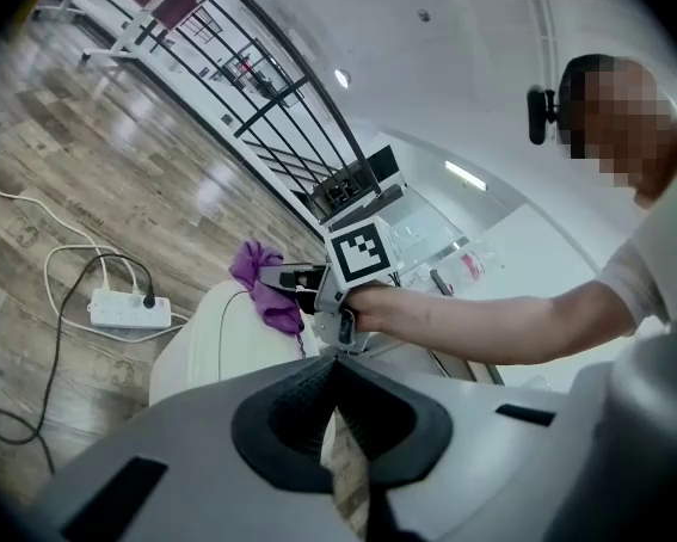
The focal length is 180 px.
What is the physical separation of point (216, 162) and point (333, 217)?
1.557m

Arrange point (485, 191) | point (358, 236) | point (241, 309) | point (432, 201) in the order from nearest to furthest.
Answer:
point (358, 236), point (241, 309), point (485, 191), point (432, 201)

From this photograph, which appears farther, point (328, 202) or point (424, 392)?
point (328, 202)

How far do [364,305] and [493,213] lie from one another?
3939 millimetres

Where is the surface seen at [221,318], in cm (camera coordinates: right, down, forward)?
(-13.6, 5.6, 18.5)

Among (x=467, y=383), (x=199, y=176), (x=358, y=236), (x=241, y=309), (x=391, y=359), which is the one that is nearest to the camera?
(x=467, y=383)

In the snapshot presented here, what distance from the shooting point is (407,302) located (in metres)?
0.195

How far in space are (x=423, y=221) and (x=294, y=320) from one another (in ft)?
14.348

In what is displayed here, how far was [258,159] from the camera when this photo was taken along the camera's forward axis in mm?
1576

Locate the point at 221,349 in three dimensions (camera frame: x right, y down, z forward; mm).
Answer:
(-123, 83, 162)

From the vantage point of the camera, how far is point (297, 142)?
248.3 centimetres

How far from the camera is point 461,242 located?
3366 millimetres

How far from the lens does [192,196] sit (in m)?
0.700

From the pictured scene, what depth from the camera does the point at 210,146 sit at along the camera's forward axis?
103.3 centimetres

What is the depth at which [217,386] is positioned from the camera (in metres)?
0.061

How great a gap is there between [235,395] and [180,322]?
0.580 m

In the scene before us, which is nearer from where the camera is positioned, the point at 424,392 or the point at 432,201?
the point at 424,392

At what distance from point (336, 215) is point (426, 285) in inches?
73.13

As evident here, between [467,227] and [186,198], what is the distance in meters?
4.383

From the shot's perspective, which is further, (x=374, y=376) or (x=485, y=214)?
(x=485, y=214)

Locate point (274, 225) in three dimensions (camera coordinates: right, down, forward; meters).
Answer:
(-0.509, -0.365, 1.360)

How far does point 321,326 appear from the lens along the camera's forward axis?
0.730 ft

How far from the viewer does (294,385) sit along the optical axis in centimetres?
7.0
